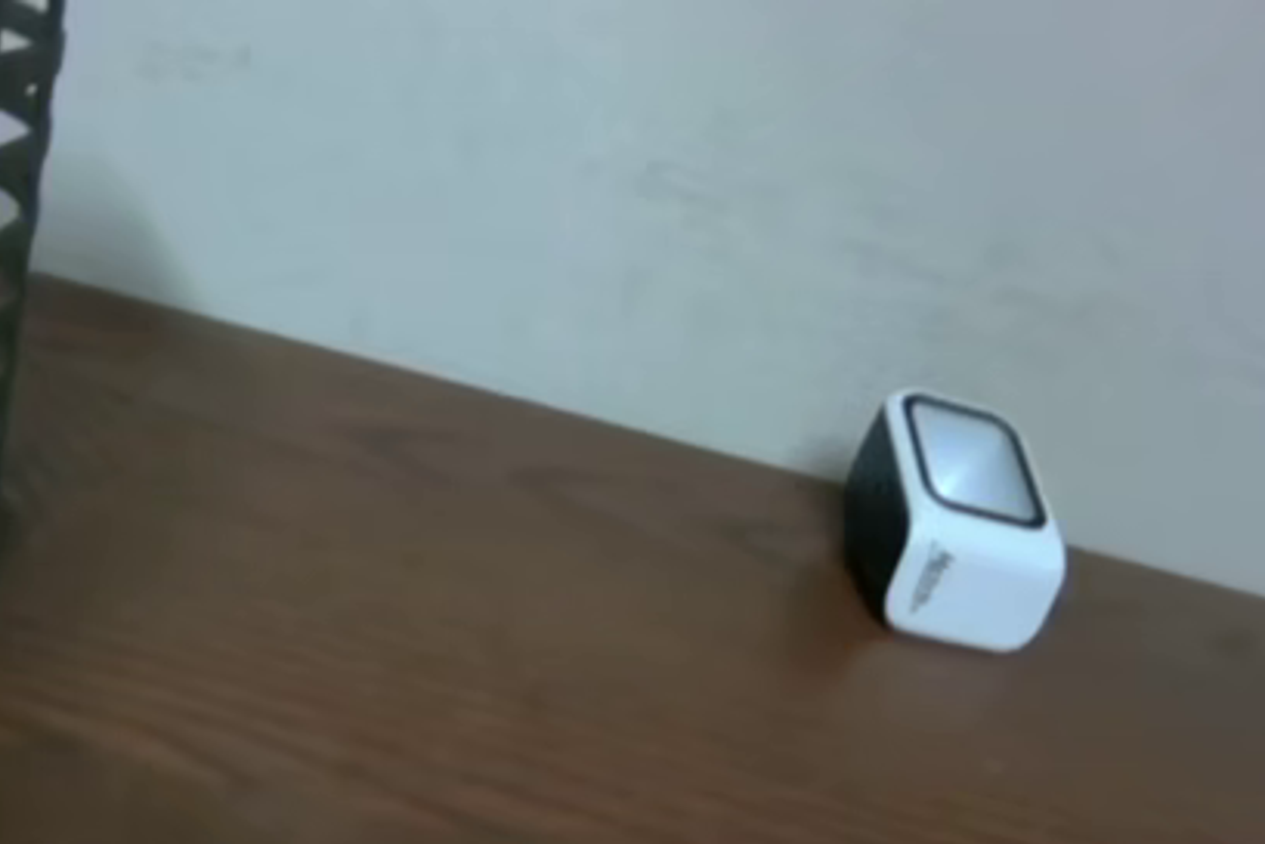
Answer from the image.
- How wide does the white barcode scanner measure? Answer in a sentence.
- In reality, the white barcode scanner is 11.9 centimetres wide.
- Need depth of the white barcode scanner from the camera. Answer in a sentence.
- The white barcode scanner has a depth from the camera of 47.3 centimetres.
